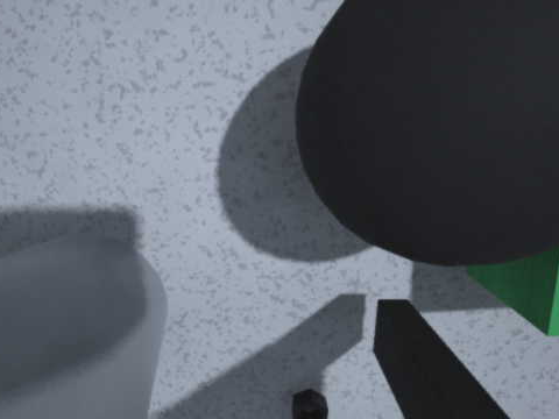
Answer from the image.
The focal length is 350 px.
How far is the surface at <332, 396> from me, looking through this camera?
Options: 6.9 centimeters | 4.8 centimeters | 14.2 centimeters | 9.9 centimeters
14.2 centimeters
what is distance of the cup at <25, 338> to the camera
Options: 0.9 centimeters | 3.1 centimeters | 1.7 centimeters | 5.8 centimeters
5.8 centimeters
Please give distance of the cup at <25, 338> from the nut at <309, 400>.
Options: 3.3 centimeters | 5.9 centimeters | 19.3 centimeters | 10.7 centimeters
10.7 centimeters
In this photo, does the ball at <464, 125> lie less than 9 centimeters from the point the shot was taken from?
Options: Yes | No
Yes
